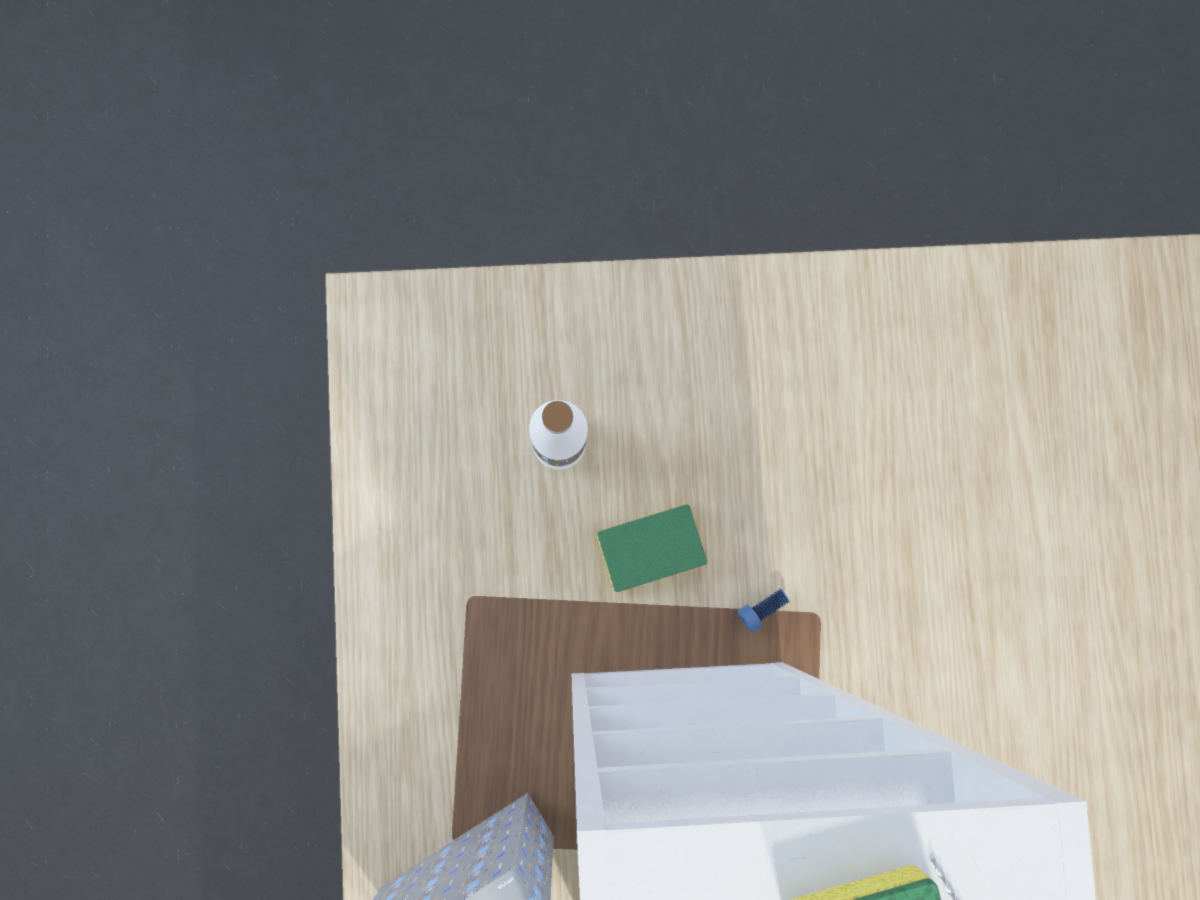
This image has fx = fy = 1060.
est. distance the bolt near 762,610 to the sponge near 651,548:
6 in
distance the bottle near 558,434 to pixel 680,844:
22 in
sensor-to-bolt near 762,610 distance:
47 in
